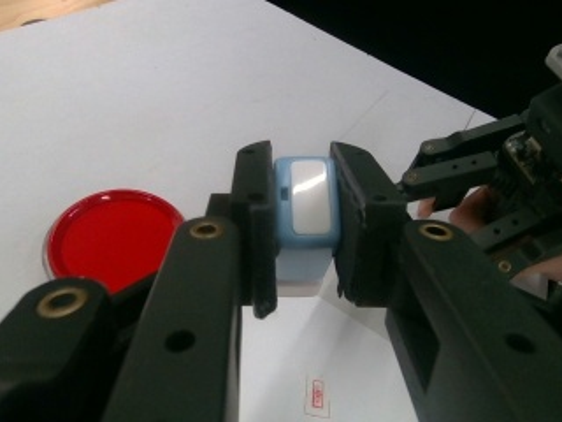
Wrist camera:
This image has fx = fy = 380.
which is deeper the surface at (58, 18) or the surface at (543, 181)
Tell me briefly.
Probably the surface at (58, 18).
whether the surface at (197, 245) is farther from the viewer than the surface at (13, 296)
no
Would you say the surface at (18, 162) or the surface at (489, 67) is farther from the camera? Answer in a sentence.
It would be the surface at (489, 67).
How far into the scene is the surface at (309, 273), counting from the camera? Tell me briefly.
0.109 metres or so.
